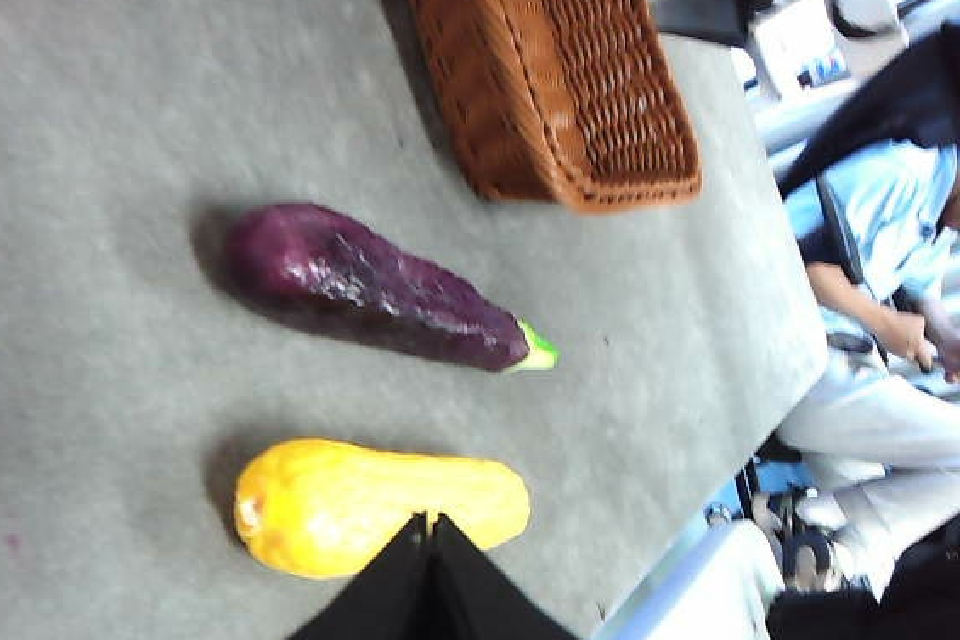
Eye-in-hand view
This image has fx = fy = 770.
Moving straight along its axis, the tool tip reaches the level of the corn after 4 inches.
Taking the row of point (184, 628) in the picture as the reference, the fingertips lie above it.
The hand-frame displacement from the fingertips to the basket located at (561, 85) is 3 inches to the right, 3 inches up and 16 inches forward.
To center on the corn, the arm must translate left.
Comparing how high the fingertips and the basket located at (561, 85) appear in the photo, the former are lower.
